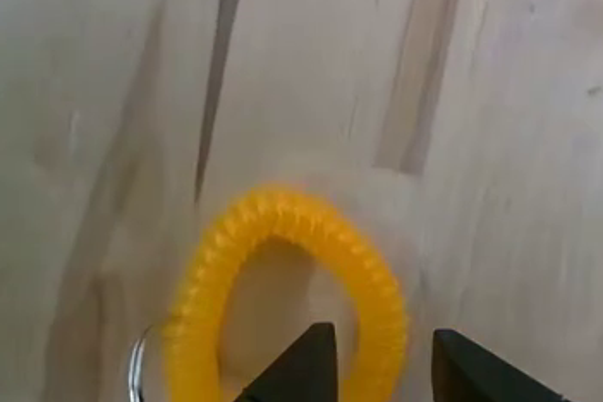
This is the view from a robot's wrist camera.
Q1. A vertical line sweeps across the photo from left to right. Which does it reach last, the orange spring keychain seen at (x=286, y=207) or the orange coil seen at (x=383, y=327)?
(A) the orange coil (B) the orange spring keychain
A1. (A) the orange coil

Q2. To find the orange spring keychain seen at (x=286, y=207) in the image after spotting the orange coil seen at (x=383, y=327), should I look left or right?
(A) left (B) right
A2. (A) left

